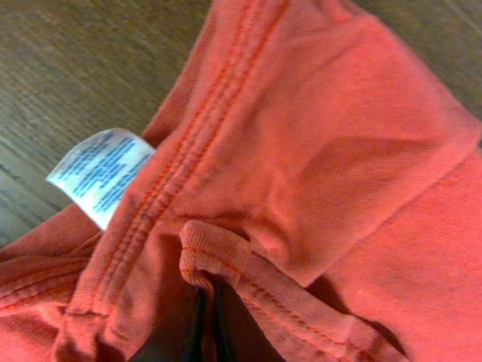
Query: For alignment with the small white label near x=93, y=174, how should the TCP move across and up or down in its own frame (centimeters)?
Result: 3.8 cm to the left, 2.7 cm up
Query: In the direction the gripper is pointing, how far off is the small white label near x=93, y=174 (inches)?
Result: 1.1 in
